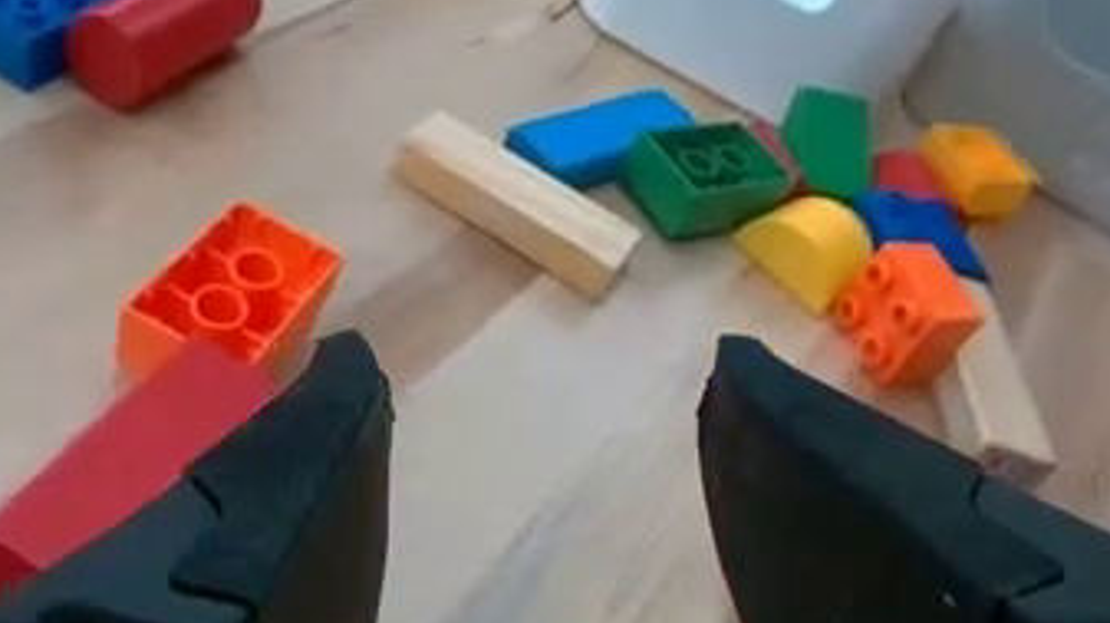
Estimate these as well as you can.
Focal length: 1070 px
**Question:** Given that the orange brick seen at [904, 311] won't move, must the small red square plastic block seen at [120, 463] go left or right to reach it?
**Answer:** right

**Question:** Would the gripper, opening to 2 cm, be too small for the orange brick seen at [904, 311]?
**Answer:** yes

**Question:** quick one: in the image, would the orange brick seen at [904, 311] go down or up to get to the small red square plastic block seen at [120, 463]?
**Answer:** down

